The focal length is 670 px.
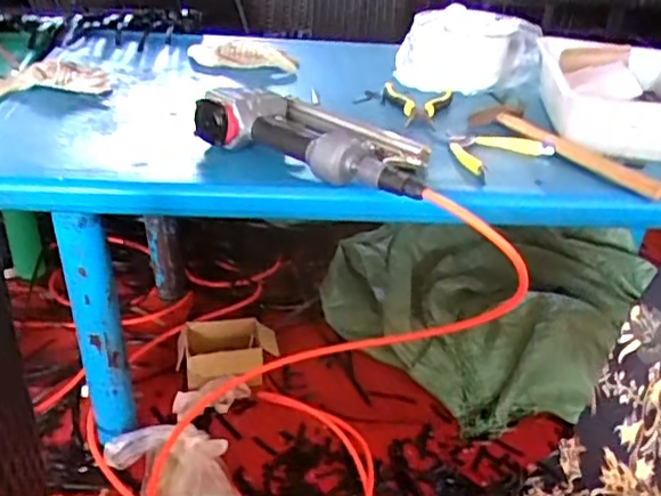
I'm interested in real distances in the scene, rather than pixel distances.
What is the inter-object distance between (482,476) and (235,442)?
15.67 inches

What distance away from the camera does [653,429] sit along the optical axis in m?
0.248

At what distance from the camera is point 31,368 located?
1199mm

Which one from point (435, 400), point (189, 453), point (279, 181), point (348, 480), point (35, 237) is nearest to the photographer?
point (279, 181)

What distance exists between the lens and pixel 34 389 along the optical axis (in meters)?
1.163

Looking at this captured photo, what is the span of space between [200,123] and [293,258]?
72.7 centimetres

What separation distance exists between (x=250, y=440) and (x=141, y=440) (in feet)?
0.718

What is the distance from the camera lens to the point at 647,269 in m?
1.210

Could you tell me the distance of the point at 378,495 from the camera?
39.92 inches

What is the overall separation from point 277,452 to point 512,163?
1.942ft

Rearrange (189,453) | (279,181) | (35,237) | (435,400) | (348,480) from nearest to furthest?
(279,181) → (189,453) → (348,480) → (435,400) → (35,237)

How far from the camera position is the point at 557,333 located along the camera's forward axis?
112.7cm

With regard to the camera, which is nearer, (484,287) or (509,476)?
(509,476)

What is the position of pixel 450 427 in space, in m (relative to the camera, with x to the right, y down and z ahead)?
(0.202, 0.301, 1.130)

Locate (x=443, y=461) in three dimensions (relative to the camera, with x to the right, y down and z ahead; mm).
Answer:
(181, 341, 1077)

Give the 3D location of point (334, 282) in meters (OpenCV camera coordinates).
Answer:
(0.008, 0.072, 1.401)

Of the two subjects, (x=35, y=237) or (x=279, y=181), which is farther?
(x=35, y=237)

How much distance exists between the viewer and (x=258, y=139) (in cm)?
80.0

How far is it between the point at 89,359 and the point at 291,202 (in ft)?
1.382

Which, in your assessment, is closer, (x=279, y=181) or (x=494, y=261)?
(x=279, y=181)

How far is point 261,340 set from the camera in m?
1.251

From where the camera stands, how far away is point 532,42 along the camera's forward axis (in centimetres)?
104.1

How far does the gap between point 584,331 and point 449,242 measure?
0.349m
